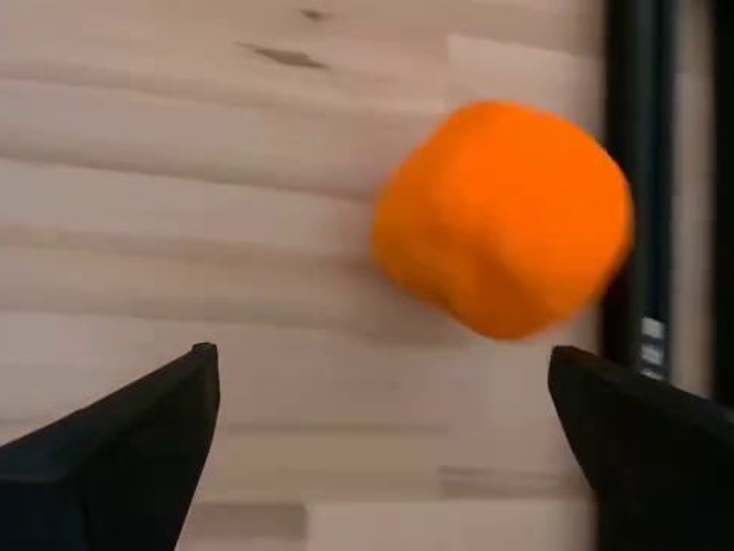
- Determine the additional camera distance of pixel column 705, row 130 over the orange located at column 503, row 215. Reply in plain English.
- Roughly 91 mm farther from the camera.
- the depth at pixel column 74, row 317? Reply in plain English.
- About 170 mm.
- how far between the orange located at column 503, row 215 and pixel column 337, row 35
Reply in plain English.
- Roughly 116 mm in a straight line.
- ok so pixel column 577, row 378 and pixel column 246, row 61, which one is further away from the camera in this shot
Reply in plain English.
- Looks like pixel column 246, row 61.
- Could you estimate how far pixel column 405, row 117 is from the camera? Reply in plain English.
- 205 mm.
